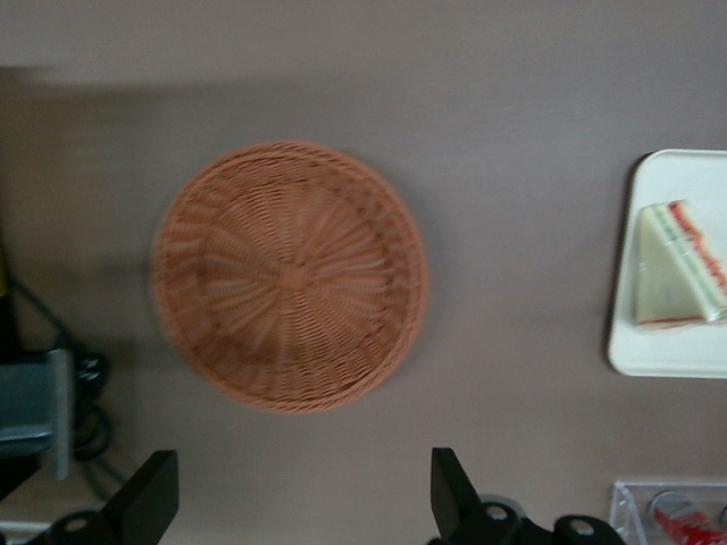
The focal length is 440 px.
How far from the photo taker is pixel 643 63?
47.2cm

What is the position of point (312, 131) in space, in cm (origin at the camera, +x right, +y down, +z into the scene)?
(-5.9, -16.2, 48.6)

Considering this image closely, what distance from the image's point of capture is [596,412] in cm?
55.1

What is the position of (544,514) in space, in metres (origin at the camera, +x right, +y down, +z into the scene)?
(0.236, 0.314, 0.579)

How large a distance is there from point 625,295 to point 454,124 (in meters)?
0.285

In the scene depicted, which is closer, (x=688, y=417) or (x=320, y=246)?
(x=320, y=246)

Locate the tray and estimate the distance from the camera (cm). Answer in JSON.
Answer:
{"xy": [669, 354], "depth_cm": 53.3}

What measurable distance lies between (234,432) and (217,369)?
11.3cm

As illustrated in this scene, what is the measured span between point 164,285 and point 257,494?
305 mm

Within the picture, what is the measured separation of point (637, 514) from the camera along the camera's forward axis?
0.575m

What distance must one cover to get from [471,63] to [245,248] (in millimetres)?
321

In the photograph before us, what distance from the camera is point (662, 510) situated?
56.6cm

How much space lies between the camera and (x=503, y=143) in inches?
19.22

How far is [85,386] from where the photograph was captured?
514 millimetres

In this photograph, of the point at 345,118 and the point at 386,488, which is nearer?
the point at 345,118

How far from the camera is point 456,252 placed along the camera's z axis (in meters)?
0.512

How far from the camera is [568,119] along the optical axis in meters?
0.483

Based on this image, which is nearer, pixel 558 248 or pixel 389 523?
pixel 558 248
